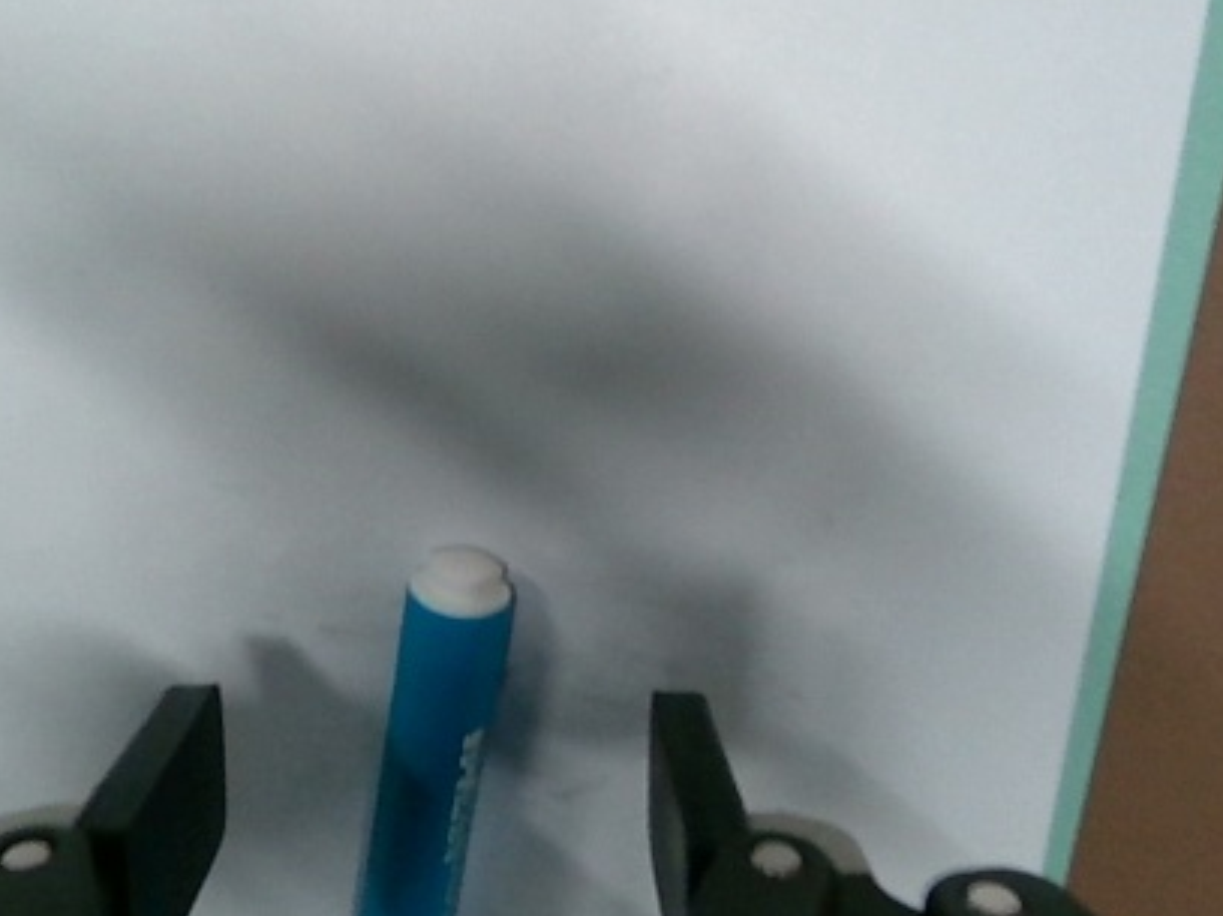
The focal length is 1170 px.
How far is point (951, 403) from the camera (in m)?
0.173
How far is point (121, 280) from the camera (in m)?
0.174
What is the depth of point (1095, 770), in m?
0.183
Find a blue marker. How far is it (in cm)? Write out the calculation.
Pixel: (434, 803)
Opposite edges: (376, 792), (471, 807)
Apparent size = sqrt((471 - 376)^2 + (807 - 792)^2) = 96 px
True size: about 1.5 cm
Distance = focal length * true size / apparent size = 1170 * 1.5 / 96 = 18.3 cm
